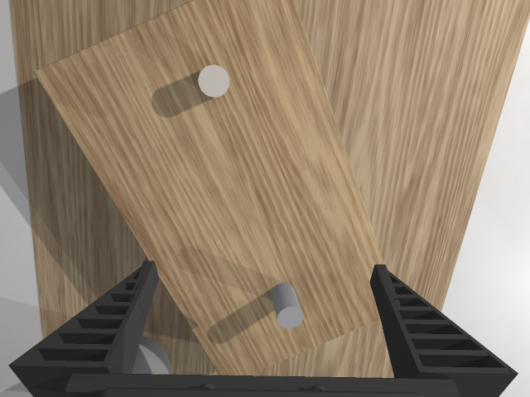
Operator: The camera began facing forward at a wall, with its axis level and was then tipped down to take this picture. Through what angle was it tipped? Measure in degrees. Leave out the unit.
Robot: 71
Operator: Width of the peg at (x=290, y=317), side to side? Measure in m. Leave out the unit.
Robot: 0.015
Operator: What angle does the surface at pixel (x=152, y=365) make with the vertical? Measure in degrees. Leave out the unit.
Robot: 9
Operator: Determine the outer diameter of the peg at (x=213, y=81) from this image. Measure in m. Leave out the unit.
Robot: 0.014
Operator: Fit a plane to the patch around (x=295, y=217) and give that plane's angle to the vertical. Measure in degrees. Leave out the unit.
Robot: 90
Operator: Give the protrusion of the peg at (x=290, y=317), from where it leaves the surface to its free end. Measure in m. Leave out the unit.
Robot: 0.025
